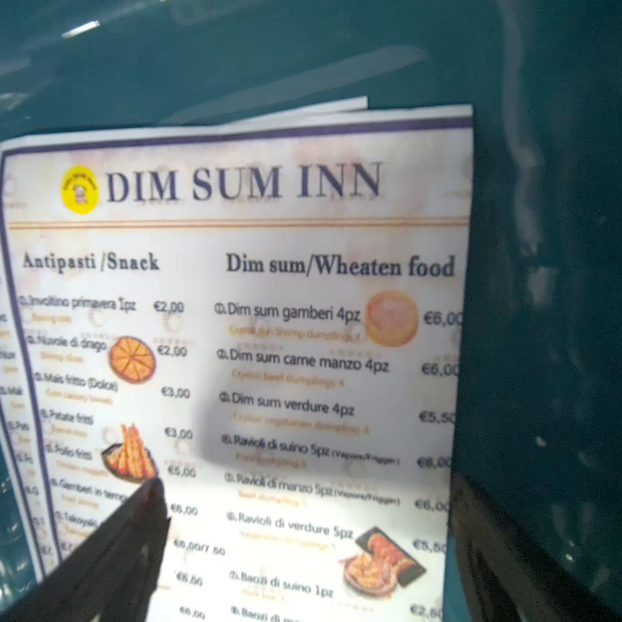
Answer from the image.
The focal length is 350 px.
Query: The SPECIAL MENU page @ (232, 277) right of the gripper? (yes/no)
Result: no
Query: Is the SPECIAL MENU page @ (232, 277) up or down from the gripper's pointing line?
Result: up
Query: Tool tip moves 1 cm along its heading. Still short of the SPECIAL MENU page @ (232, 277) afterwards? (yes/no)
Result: yes
